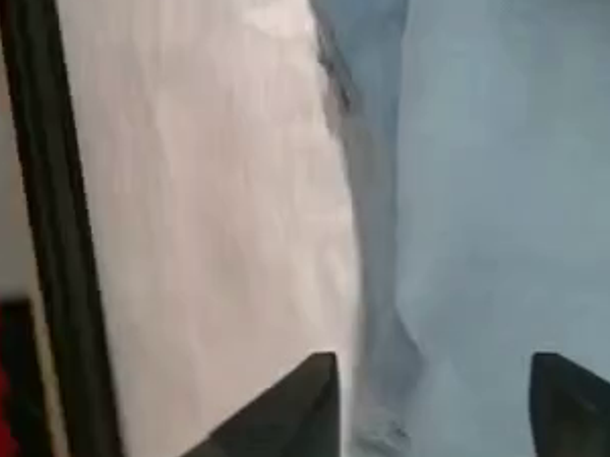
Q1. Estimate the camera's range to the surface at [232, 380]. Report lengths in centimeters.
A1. Estimated at 31.3 centimeters.

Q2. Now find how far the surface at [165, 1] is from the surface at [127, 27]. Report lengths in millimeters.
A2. I get 25 millimeters.

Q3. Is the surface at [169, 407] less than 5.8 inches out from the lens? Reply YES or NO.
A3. NO

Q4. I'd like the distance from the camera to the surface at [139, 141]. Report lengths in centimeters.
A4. 33.7 centimeters or so.

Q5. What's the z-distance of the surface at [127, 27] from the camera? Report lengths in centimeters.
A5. Roughly 34.0 centimeters.

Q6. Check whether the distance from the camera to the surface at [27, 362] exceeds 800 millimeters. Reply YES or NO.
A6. NO

